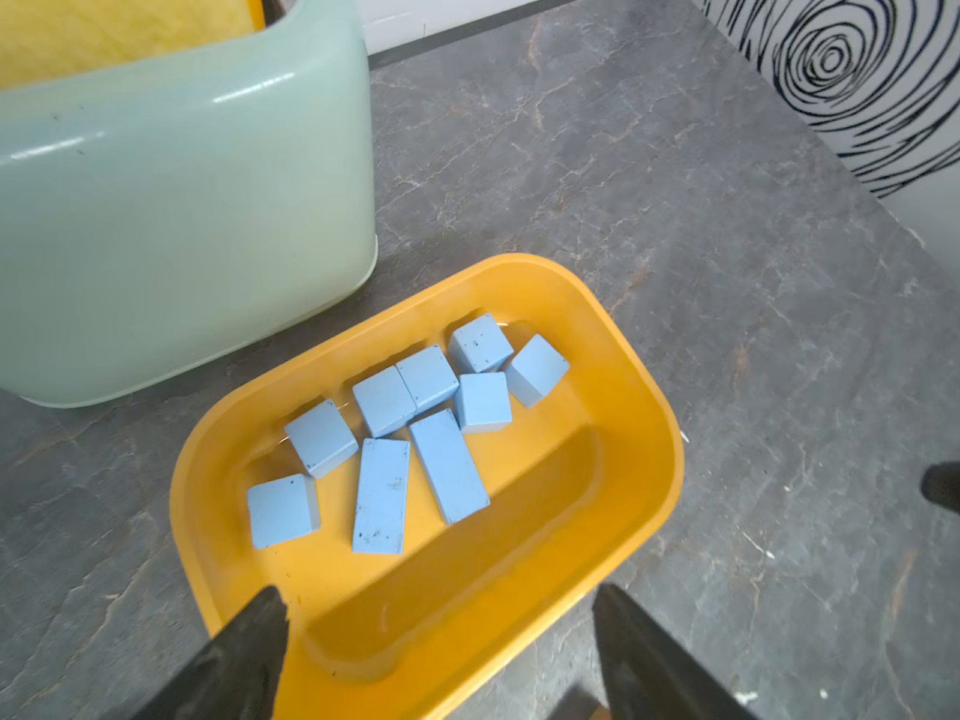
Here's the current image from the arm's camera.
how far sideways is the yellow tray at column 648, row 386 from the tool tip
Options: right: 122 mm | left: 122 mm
right: 122 mm
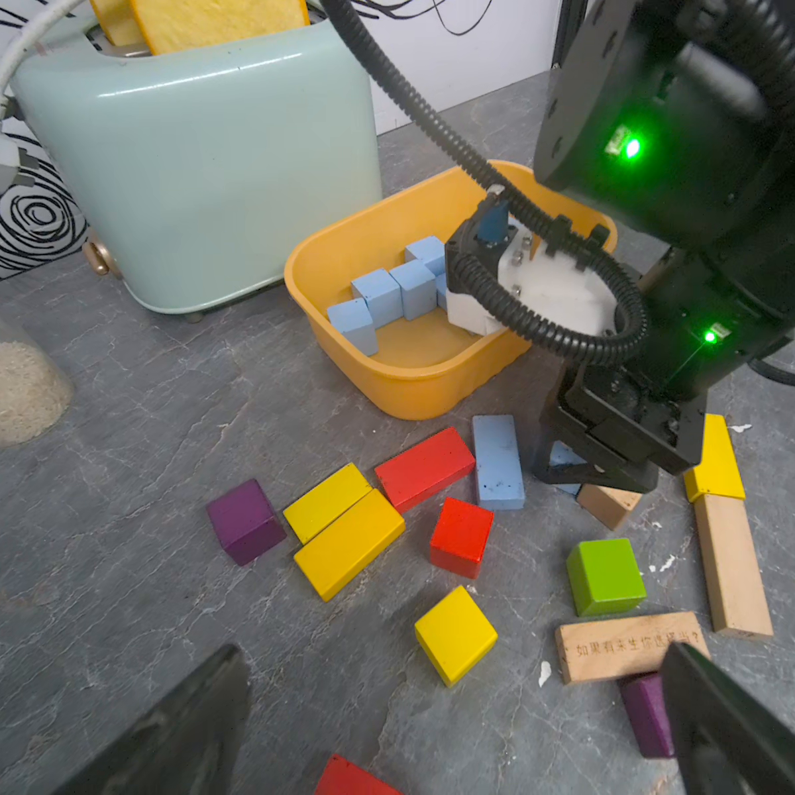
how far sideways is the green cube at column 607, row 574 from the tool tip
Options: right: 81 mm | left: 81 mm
right: 81 mm
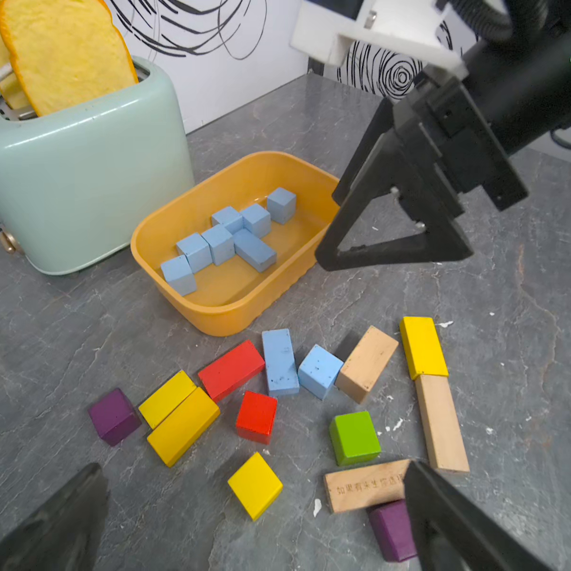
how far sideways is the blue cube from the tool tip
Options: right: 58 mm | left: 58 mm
right: 58 mm
